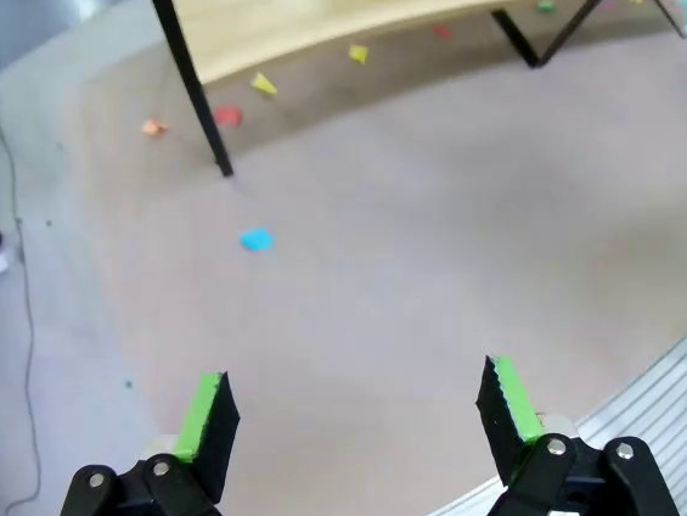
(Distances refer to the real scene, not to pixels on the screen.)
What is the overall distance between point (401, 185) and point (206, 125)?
0.213m

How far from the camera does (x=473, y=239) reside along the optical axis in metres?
0.449

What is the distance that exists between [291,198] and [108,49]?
1325mm

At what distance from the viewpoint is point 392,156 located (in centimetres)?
45.7

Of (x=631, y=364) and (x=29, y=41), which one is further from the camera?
(x=29, y=41)

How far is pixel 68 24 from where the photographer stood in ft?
4.224

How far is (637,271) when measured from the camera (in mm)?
462

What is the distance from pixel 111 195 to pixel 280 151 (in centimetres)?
18.8

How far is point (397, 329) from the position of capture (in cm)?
42.6

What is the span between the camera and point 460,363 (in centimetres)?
42.4

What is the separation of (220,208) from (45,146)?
1198 mm

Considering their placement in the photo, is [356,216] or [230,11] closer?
[230,11]

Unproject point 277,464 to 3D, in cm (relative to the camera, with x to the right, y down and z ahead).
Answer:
(-6.4, 19.9, 39.2)

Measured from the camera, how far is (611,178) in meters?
0.481

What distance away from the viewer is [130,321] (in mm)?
403

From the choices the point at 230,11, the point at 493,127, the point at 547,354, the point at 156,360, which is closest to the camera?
the point at 230,11

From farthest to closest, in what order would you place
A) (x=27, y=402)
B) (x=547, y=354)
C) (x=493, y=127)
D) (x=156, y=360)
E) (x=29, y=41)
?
(x=29, y=41) → (x=27, y=402) → (x=493, y=127) → (x=547, y=354) → (x=156, y=360)

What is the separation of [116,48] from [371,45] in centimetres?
124.9

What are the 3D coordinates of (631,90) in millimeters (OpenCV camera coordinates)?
(417, -246, 514)

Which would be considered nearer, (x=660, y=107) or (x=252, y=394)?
(x=252, y=394)

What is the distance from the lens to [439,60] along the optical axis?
0.486m

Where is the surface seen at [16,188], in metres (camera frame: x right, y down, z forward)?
(-1.077, -0.234, 1.159)

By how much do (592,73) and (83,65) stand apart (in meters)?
1.526
